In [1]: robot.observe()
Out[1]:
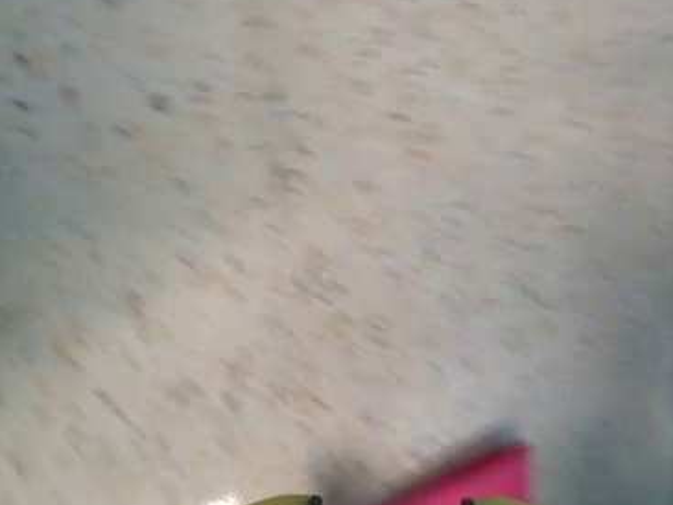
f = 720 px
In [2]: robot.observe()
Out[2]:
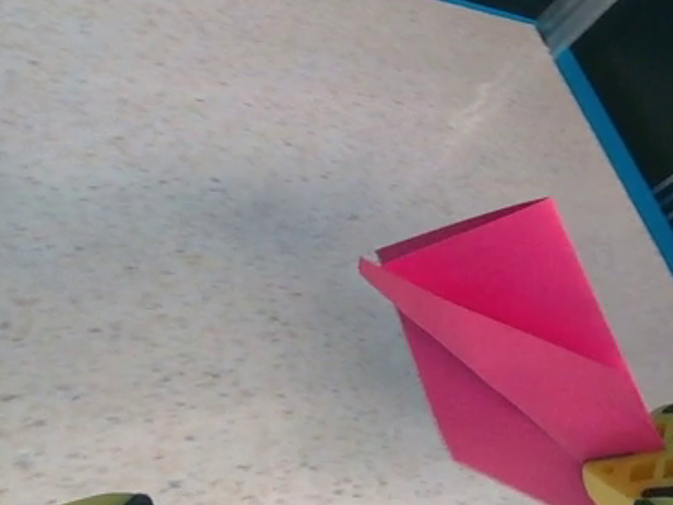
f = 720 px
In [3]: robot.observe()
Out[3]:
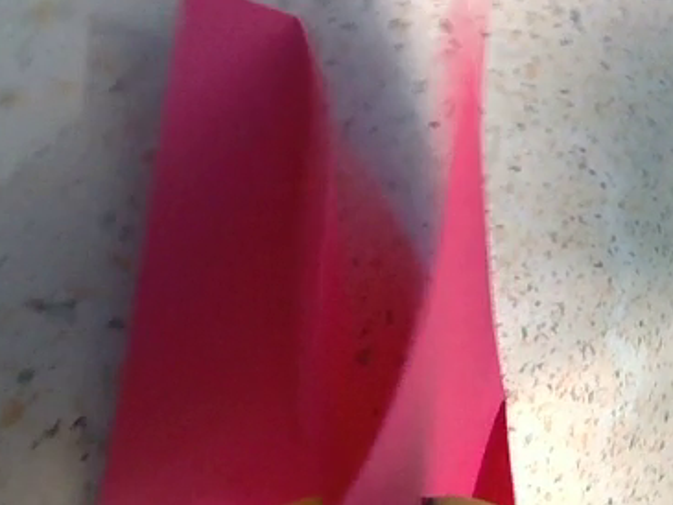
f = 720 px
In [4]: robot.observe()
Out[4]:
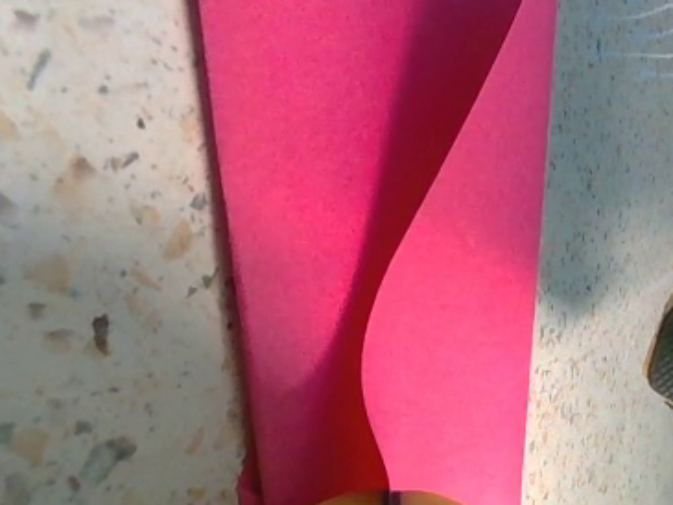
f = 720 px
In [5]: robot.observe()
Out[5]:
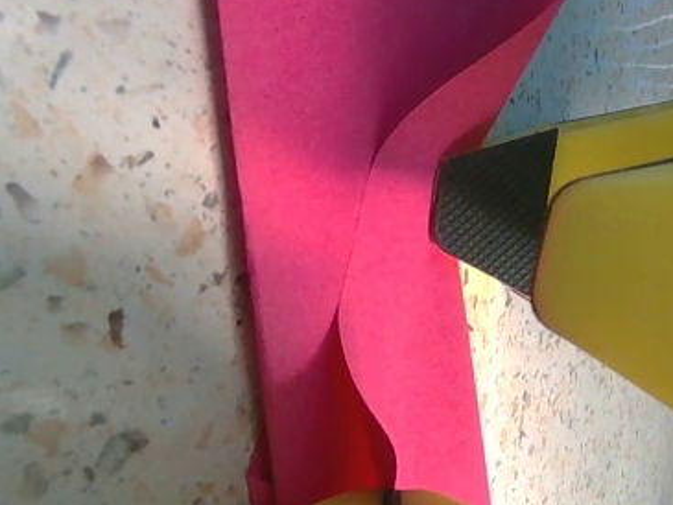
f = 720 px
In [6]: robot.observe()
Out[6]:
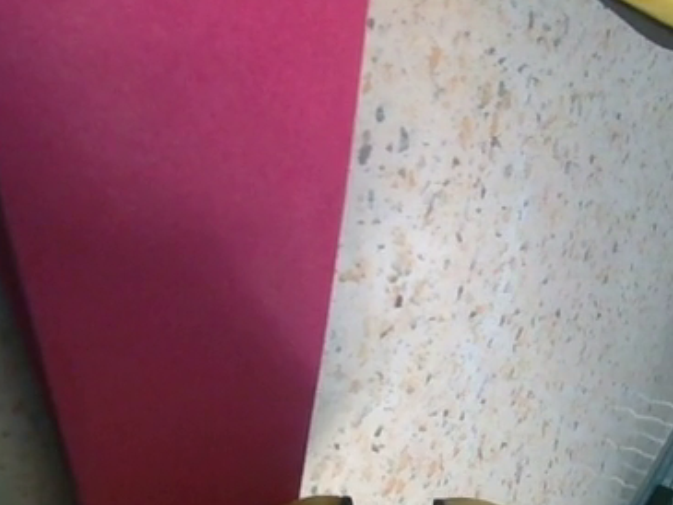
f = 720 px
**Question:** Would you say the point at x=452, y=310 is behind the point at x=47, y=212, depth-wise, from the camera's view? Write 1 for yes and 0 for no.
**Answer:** 1

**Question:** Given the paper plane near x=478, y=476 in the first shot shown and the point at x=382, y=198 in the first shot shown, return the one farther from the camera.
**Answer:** the paper plane near x=478, y=476 in the first shot shown

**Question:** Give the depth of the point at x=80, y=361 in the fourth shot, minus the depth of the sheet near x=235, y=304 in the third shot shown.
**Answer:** -4.7cm

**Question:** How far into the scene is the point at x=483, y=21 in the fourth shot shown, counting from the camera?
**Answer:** 11.6cm

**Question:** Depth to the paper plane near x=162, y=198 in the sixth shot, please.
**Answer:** 6.8cm

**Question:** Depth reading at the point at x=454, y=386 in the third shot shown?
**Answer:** 15.5cm

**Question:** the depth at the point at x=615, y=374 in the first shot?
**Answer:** 24.2cm

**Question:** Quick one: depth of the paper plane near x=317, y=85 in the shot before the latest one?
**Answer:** 8.8cm

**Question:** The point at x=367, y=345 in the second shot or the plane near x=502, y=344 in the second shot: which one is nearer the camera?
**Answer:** the plane near x=502, y=344 in the second shot

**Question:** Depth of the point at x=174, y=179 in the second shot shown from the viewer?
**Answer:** 47.6cm

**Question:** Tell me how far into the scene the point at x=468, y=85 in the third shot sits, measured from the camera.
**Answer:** 15.5cm

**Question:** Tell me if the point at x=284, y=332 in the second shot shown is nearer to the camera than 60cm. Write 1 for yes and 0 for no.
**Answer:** 1

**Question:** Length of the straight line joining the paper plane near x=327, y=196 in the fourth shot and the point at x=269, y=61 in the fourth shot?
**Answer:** 1.8cm

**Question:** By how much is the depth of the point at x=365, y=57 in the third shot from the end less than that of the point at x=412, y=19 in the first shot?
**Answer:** 7.1cm

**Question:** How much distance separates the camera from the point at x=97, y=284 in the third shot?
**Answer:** 9.9cm

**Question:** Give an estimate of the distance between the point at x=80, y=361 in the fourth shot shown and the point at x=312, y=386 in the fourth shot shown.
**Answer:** 3.2cm

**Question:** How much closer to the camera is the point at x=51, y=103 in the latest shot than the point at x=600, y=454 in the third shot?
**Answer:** 15.1cm

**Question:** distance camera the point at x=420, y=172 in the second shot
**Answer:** 61.4cm

